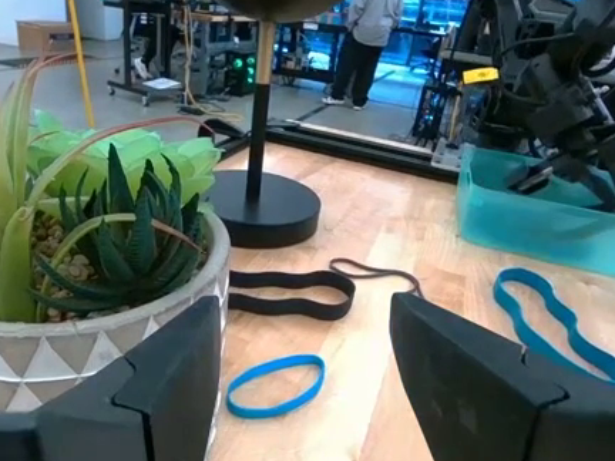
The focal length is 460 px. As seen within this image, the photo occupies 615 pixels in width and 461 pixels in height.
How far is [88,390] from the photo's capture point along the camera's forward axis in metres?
0.061

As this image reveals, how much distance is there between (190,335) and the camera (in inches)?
3.17

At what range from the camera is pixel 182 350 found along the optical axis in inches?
2.93

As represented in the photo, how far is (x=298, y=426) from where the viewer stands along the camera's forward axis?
0.881ft

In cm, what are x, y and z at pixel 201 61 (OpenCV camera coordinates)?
(-100.3, -158.6, 424.1)

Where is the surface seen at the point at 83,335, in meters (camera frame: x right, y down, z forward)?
(-0.074, 0.035, 0.146)

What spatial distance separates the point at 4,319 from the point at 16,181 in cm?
5.3

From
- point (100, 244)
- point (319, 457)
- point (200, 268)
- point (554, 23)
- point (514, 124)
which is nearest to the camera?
point (100, 244)

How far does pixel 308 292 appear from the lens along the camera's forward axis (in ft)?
1.293

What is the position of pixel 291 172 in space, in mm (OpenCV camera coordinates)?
(-25, -82, 660)

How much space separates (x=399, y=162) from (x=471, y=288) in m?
0.329

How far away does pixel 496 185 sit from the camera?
662 millimetres

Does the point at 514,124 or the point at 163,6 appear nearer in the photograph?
the point at 514,124

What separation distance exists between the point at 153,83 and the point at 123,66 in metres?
0.477

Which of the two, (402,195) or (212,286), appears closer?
(212,286)

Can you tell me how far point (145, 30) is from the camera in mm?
4098

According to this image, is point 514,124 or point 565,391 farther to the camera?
point 514,124

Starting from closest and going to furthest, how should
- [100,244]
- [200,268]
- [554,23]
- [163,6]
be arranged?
[100,244] → [200,268] → [554,23] → [163,6]

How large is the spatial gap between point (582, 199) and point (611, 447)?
0.682 meters

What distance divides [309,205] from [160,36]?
421.1 cm

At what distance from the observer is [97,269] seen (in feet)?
0.566

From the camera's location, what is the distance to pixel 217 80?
15.132 feet

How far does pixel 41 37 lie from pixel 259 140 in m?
4.738
